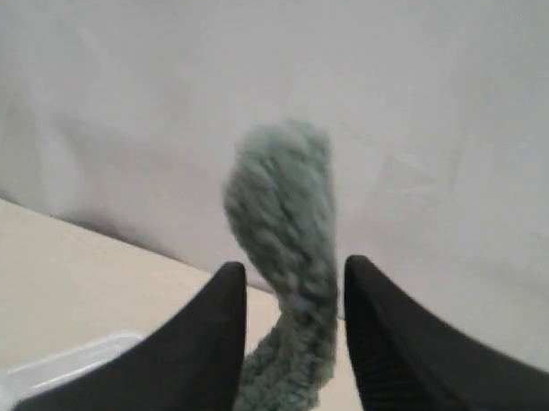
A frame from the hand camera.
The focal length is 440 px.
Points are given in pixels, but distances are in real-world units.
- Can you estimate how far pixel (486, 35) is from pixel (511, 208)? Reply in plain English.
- Measured point to point, pixel (511, 208) and pixel (486, 35) are 5.1 in apart.
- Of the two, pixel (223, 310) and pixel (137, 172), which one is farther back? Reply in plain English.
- Between pixel (137, 172) and pixel (223, 310), the one that lies farther from the camera is pixel (137, 172).
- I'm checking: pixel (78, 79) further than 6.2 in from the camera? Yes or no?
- yes
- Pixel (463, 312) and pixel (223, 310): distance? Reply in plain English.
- The real-world distance between pixel (463, 312) and pixel (223, 310) is approximately 14.2 in.
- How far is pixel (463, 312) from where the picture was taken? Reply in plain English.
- The distance between the lens and pixel (463, 312) is 15.6 in.
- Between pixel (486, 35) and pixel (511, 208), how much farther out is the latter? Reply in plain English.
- The depth of pixel (511, 208) exceeds that of pixel (486, 35) by 2.8 in.
